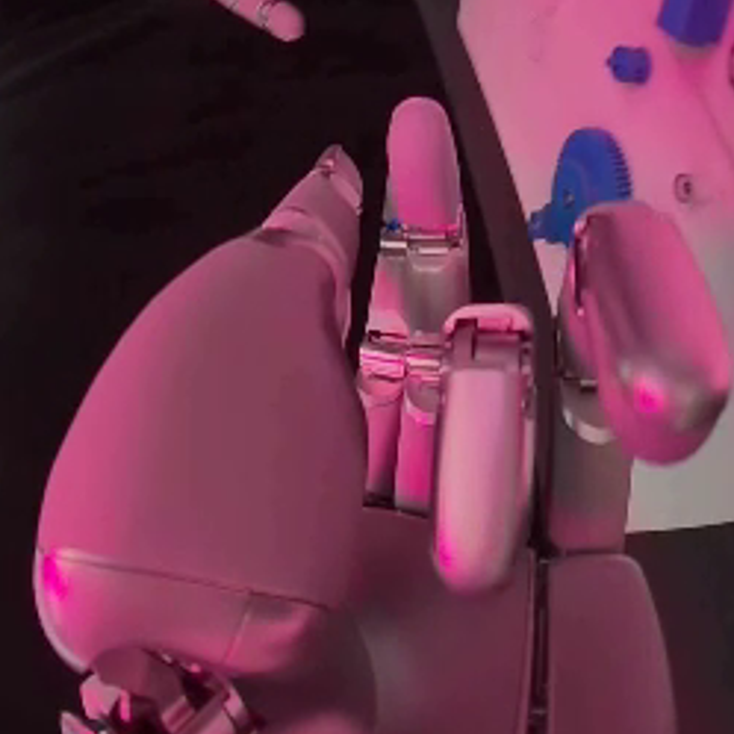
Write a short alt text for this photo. A metallic robotic hand under pink light reaches beside a pale surface with blue parts on it.
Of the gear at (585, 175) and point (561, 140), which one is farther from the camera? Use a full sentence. Seen from the camera, of point (561, 140) and the gear at (585, 175) the further one is point (561, 140).
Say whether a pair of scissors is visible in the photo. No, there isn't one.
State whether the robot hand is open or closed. The hand is partly open, with some of its fingers curled and nothing visibly held.
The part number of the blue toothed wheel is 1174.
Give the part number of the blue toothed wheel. 1174
